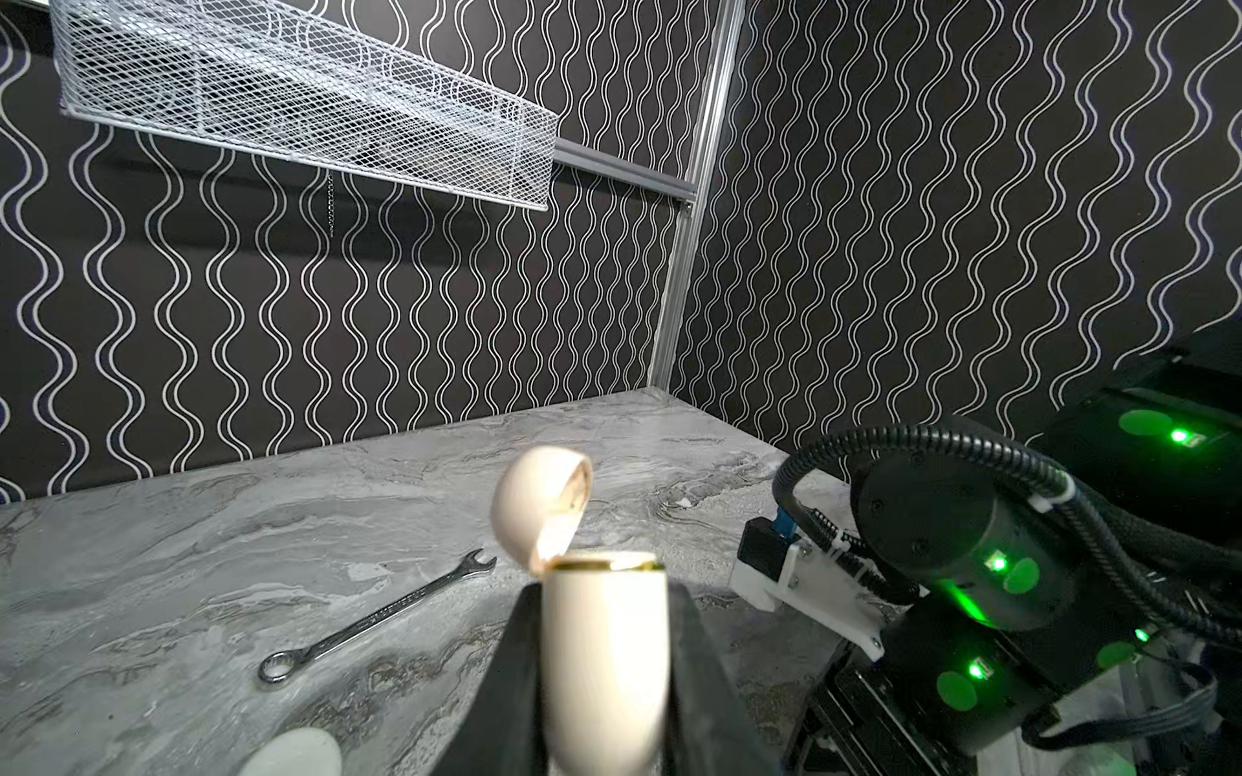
What's the actual width across the lid? Answer: The lid: about 1.9 centimetres.
What's the z-distance of the lid from the camera? Answer: 8.4 centimetres or so.
Camera-to-charging case range? Answer: It's roughly 6.6 centimetres from the lens.
What is the direct line distance between the charging case near [605, 671] and the lid near [541, 500]? Answer: roughly 2.9 centimetres
